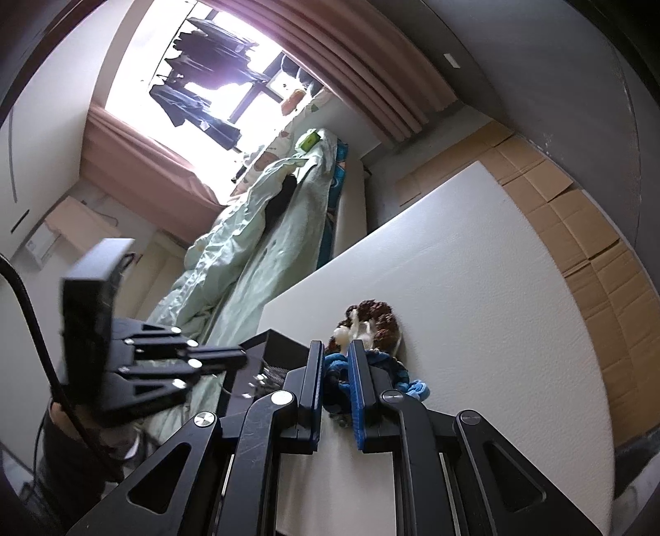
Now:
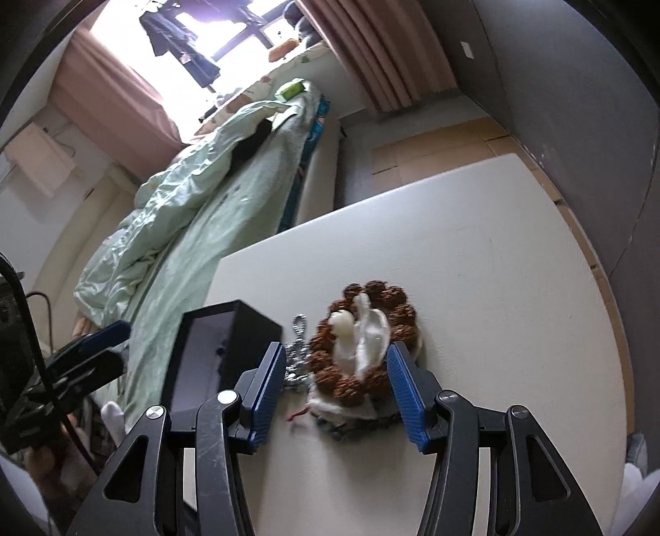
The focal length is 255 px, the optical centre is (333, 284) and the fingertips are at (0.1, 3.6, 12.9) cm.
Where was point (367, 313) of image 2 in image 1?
[357, 325]
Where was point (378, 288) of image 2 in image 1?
[368, 305]
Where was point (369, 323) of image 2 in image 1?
[360, 333]
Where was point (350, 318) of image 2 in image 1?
[346, 331]
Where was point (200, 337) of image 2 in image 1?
[246, 368]
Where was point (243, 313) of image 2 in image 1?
[273, 340]
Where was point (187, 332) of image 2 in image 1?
[236, 367]
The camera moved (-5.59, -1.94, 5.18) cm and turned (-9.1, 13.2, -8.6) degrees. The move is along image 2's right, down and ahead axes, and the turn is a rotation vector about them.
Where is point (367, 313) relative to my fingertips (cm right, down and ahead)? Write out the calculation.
Match in image 1: (357, 325)
Lens distortion: small
Corrected for the turn = (357, 325) rotated by (9.1, -13.2, 8.6) degrees = (295, 283)
Disparity in x = 295 − 367 = -72 px
Pixels from centre = 295 − 333 = -38 px
Depth = (focal length × move right − pixels from centre × move ahead) ÷ disparity = (255 × (-5.59) − (-38) × 5.18) ÷ (-72) = (-1425.45 − (-196.84)) ÷ (-72) = -1228.61 ÷ (-72) = 17.1 cm
Right of the camera = (x − centre x) × depth ÷ focal length = (367 − 333) × 17.1 ÷ 255 = 2.3 cm
Down from the camera = (y − centre y) × depth ÷ focal length = (313 − 284) × 17.1 ÷ 255 = 1.9 cm
From the fingertips = (right, down, depth) − fingertips = (2.3, 1.9, 17.1) − (0.1, 3.6, 12.9) = (2.2, -1.7, 4.2) cm
Is that point where the fingertips would close? no
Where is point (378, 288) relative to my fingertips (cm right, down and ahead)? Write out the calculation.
Match in image 1: (368, 305)
Lens distortion: small
Corrected for the turn = (368, 305) rotated by (9.1, -13.2, 8.6) degrees = (309, 265)
Disparity in x = 309 − 378 = -69 px
Pixels from centre = 309 − 333 = -24 px
Depth = (focal length × move right − pixels from centre × move ahead) ÷ disparity = (255 × (-5.59) − (-24) × 5.18) ÷ (-69) = (-1425.45 − (-124.32)) ÷ (-69) = -1301.13 ÷ (-69) = 18.9 cm
Right of the camera = (x − centre x) × depth ÷ focal length = (378 − 333) × 18.9 ÷ 255 = 3.3 cm
Down from the camera = (y − centre y) × depth ÷ focal length = (288 − 284) × 18.9 ÷ 255 = 0.3 cm
From the fingertips = (right, down, depth) − fingertips = (3.3, 0.3, 18.9) − (0.1, 3.6, 12.9) = (3.2, -3.3, 6.0) cm
Is that point where the fingertips would close? no
